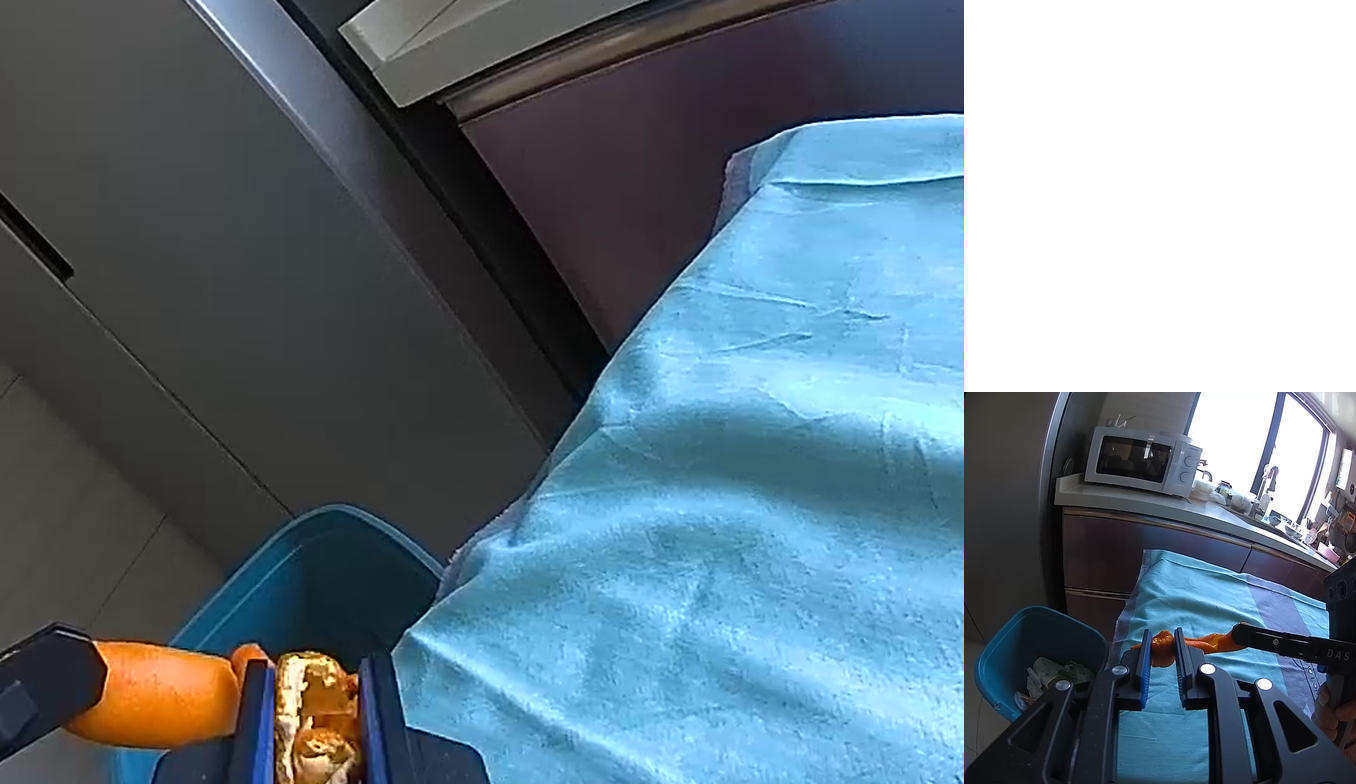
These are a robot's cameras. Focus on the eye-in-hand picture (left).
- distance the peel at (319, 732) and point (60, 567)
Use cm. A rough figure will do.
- 135 cm
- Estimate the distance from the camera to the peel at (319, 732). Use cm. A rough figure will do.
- 11 cm
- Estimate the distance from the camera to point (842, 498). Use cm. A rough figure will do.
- 17 cm
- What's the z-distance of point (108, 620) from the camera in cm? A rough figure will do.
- 128 cm
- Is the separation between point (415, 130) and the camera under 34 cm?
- no
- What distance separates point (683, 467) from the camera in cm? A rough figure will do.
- 20 cm
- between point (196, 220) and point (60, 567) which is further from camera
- point (60, 567)
